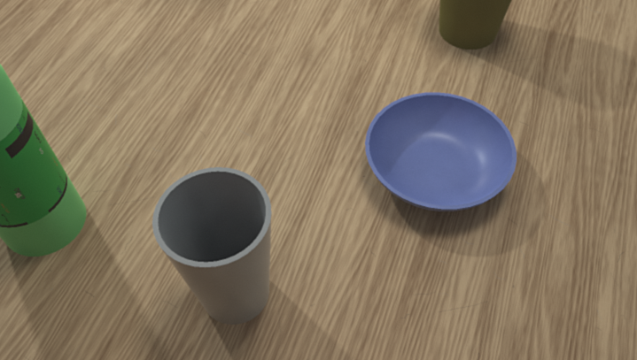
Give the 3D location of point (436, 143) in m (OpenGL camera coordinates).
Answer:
(0.094, 0.029, -0.482)

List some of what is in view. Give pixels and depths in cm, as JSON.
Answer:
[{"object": "cup", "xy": [217, 232], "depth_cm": 39.2}, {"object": "bowl", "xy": [440, 151], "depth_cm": 47.7}]

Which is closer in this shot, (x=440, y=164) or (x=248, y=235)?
(x=248, y=235)

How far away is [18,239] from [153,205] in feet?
0.307

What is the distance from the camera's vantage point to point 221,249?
15.98 inches

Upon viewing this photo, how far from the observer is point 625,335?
390 mm

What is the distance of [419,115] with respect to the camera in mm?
486

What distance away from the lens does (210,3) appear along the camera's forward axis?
59.7 cm

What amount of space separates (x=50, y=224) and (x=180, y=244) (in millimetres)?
111

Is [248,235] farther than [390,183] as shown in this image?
No

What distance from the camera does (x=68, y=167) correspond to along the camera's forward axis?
1.575ft

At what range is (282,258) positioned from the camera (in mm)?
428

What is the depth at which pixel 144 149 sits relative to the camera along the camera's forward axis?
1.606 feet

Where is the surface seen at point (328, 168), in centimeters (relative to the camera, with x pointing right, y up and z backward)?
(0.8, 0.9, -47.4)

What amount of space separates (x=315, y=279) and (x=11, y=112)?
217mm

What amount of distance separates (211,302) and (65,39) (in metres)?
0.339

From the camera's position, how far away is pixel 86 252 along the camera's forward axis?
434 millimetres
